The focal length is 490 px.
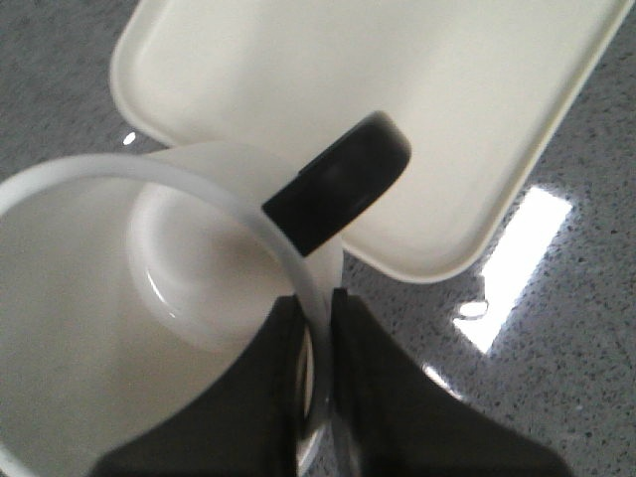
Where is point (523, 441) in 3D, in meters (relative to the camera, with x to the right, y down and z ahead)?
(0.026, 0.028, 0.062)

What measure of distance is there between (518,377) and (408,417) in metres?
0.198

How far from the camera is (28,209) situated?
0.405 feet

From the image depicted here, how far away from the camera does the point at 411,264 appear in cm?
24.4

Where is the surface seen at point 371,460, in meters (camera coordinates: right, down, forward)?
(0.007, 0.031, 0.062)

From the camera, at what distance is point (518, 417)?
0.780 feet

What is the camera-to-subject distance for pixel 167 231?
17.8 cm

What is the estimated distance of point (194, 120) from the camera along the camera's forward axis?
0.883 feet

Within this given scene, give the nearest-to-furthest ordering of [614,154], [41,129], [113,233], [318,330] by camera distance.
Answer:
[318,330] < [113,233] < [614,154] < [41,129]

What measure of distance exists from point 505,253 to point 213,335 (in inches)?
5.76

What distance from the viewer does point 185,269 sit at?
7.09 inches

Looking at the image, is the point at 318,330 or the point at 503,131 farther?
the point at 503,131

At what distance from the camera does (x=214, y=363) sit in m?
0.177

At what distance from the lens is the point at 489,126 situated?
242 millimetres

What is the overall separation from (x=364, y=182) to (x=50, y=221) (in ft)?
0.297

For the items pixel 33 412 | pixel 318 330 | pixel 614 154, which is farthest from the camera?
pixel 614 154

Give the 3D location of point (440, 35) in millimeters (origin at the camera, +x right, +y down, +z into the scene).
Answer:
(61, -91, 247)

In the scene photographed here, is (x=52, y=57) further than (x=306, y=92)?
Yes

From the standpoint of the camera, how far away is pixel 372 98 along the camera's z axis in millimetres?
252

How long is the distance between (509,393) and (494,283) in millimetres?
53

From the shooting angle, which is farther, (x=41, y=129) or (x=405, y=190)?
(x=41, y=129)

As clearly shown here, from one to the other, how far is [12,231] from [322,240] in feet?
0.260

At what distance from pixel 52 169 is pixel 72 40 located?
22.7 cm
